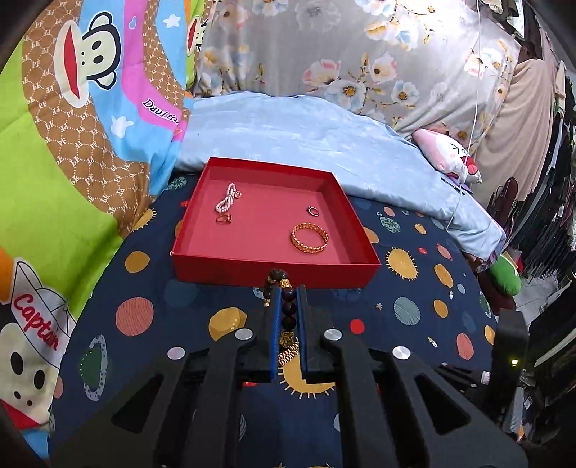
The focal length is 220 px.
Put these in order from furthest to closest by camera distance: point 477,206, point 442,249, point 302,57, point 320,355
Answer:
1. point 302,57
2. point 477,206
3. point 442,249
4. point 320,355

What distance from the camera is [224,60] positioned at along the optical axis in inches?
32.12

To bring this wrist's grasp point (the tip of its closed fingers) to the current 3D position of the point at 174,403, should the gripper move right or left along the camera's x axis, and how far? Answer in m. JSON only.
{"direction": "left", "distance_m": 0.033}

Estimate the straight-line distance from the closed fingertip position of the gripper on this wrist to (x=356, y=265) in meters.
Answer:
0.138

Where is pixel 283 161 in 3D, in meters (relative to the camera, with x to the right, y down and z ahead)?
(-0.009, -0.153, 0.453)

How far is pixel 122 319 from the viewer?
174 mm

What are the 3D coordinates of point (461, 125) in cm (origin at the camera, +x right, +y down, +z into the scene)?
(103.6, -64.6, 89.7)

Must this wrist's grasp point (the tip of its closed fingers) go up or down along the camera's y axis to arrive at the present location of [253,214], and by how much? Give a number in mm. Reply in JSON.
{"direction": "up", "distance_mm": 66}

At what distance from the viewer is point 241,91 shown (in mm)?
935

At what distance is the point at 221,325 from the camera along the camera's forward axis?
0.207 meters

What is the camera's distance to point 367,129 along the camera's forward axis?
0.965 meters

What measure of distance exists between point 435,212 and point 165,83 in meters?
0.828

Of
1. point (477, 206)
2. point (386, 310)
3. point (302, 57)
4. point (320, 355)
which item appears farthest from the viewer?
point (302, 57)

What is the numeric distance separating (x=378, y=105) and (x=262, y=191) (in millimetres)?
1025

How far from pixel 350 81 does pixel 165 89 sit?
0.901 metres

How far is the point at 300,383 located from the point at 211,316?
113 millimetres

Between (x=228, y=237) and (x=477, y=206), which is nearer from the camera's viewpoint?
(x=228, y=237)

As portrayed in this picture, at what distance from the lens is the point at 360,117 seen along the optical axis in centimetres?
104.4

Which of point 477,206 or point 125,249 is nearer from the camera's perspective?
point 125,249

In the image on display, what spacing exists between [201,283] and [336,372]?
20.8 centimetres

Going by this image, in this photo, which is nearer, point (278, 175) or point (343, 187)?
point (278, 175)

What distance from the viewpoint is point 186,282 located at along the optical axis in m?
0.233

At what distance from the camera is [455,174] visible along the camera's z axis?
34.55 inches

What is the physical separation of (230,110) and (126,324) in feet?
2.505

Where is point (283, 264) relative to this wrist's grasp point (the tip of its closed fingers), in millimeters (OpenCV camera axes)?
(-5, -4, 95)

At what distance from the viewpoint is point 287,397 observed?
0.164 meters

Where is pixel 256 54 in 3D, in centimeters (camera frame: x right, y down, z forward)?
(-15.3, -87.7, 80.8)
